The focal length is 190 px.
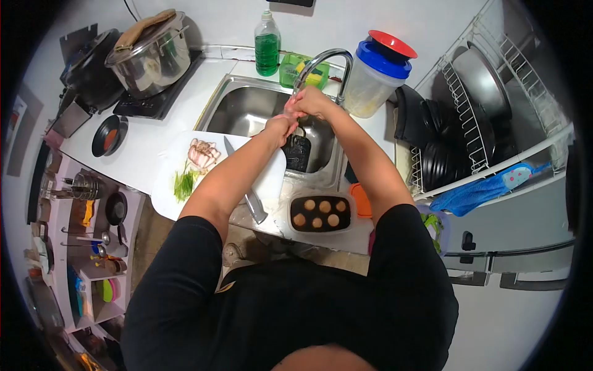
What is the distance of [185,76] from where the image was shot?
0.534 meters

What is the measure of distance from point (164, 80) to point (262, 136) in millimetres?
461

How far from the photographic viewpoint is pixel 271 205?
48.7cm

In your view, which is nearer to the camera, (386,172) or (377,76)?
(386,172)

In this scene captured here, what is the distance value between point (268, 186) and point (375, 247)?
1.017 feet

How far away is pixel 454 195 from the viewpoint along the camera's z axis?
347 mm

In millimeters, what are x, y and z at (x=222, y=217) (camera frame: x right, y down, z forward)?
(-111, 47, 281)

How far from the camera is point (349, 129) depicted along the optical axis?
34.4cm

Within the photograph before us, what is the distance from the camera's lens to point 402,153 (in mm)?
568

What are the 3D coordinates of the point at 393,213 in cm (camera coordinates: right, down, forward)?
(16.8, 4.4, 28.5)

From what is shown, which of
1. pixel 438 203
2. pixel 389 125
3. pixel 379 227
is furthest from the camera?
pixel 389 125

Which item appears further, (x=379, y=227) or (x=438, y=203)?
(x=438, y=203)

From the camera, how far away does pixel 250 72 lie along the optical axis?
0.605 m

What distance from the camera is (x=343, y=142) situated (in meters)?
0.353

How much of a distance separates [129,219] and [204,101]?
124.8 centimetres

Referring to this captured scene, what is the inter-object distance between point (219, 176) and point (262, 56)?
1.555 feet

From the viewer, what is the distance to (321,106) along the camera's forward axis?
14.35 inches

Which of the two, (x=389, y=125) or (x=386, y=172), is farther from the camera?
(x=389, y=125)

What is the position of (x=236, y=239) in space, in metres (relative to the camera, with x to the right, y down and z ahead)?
(-0.407, 0.373, 1.285)

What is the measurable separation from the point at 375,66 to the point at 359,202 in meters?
0.373

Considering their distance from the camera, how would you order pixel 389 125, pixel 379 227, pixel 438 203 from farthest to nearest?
pixel 389 125 > pixel 438 203 > pixel 379 227

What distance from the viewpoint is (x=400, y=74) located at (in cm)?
39.6

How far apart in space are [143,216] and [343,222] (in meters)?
1.596
